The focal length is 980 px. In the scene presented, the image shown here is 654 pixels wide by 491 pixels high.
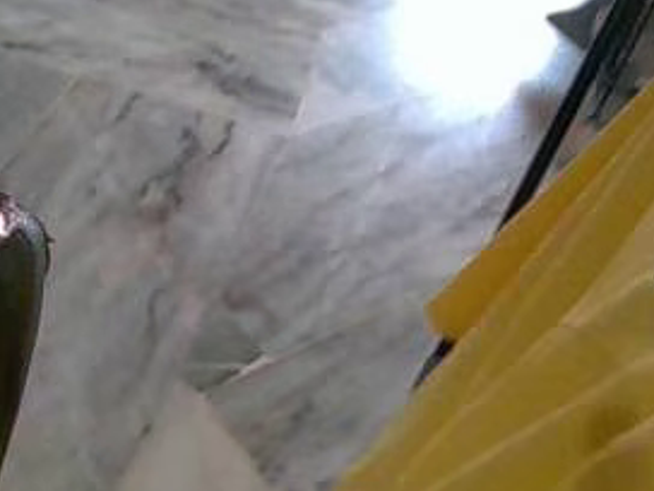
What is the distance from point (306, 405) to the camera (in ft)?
3.23

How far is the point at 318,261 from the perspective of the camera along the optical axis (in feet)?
3.71

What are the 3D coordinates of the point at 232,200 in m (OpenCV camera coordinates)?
(-0.115, -0.054, 1.168)

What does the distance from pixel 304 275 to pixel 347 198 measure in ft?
0.51

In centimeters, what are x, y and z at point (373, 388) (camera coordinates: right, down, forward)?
(4.7, 14.7, 101.9)

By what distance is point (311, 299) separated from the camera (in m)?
1.09

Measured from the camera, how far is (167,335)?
3.286 ft

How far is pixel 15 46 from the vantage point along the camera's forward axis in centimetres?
127.6

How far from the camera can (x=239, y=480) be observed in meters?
0.91

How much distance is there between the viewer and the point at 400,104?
4.567 feet

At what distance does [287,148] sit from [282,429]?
432 mm

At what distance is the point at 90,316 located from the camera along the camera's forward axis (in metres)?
0.99

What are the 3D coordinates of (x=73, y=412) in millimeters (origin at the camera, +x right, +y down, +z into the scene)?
(-240, 158, 912)

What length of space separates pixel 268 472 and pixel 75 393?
7.83 inches

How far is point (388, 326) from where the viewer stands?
3.562 feet

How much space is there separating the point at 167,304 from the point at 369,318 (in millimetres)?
224
